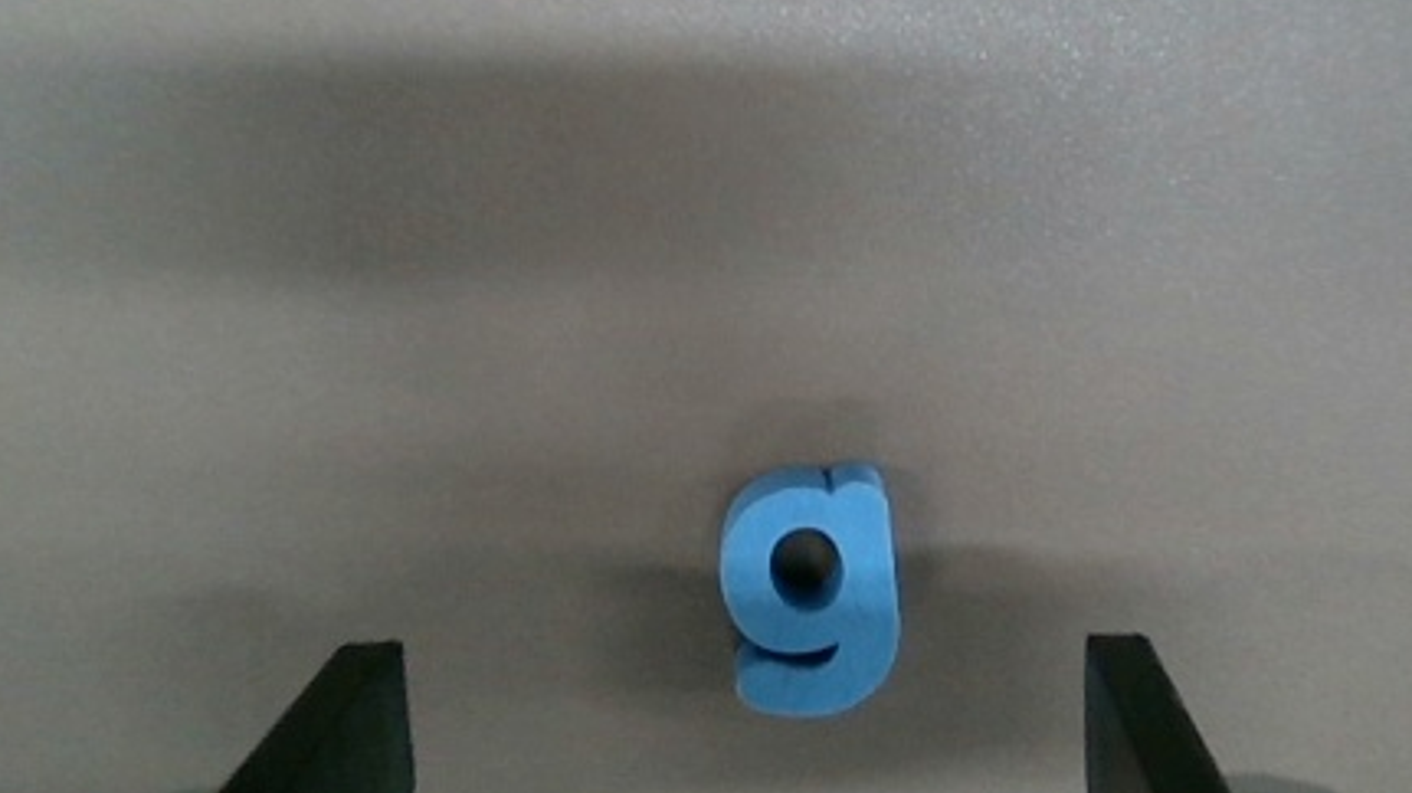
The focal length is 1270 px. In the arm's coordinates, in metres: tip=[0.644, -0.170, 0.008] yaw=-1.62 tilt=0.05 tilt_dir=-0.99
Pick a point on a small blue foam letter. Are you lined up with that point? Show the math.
Small blue foam letter: pixel (804, 539)
Going straight down, the gripper lands at: (746, 655)
Error right in the image ≈ 0.008 m
Error up in the image ≈ 0.014 m
Image right, in the arm's axes = (cos(yaw), sin(yaw)) = (cos(-1.62), sin(-1.62)) = (-0.049, -0.999)
Image up, in the arm's axes = (-sin(yaw), cos(yaw)) = (0.999, -0.049)
Move = error right × image right + error up × image up = 0.008 × (-0.049, -0.999) + 0.014 × (0.999, -0.049) = (0.014, -0.009) m
Goal = tip + move = (0.644, -0.170) + (0.014, -0.009) = (0.658, -0.179) m
Distance to move = √(0.014² + (-0.009)²) = 0.017 m
Lined up (within 0.02 m)? 0.017 < 0.02, so yes
